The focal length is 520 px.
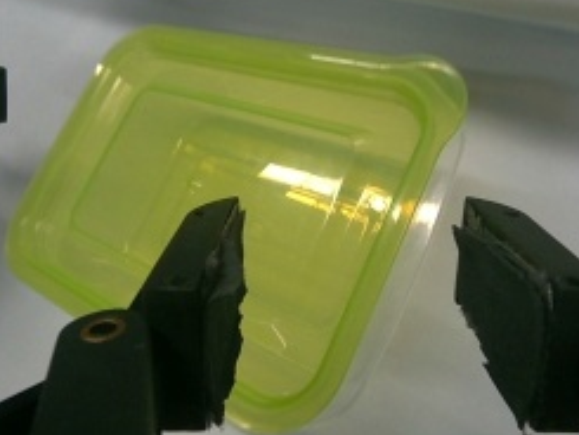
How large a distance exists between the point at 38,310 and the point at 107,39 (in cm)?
15.9

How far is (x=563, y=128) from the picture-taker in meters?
0.168

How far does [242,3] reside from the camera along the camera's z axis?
0.261m

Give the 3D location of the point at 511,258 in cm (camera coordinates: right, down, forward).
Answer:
(3.6, 0.7, 8.2)

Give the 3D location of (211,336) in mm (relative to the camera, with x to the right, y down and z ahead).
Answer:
(-11, 17, 76)

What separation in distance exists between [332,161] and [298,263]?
0.042 m

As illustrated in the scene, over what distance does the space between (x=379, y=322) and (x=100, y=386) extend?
127mm

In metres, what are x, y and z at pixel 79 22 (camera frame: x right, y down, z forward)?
(-0.131, -0.122, 0.322)

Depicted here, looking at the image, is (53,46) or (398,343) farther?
(53,46)

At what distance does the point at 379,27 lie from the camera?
21.6 centimetres

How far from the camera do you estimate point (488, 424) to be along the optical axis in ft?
0.492

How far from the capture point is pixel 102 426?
0.177 ft

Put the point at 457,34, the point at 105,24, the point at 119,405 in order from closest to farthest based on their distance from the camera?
the point at 119,405 < the point at 457,34 < the point at 105,24

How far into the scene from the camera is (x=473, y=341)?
0.159 m

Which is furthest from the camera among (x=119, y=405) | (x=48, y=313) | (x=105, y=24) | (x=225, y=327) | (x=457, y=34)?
(x=105, y=24)

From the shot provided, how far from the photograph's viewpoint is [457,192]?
17.8cm

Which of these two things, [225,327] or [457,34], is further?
[457,34]

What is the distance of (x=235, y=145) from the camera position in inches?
8.70

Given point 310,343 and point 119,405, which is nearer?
point 119,405

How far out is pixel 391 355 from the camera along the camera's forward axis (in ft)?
0.556

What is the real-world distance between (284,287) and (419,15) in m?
0.124

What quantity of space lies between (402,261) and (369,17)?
110mm

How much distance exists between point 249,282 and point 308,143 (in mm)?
60
